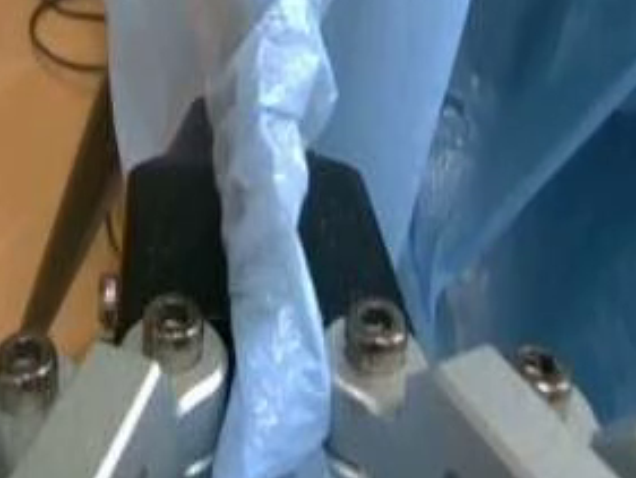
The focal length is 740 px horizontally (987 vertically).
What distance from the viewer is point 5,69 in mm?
951

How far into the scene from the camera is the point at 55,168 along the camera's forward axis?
0.94 metres

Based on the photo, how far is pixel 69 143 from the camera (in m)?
0.96

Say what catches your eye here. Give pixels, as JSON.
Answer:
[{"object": "bag", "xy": [279, 50]}]

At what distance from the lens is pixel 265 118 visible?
10.1cm
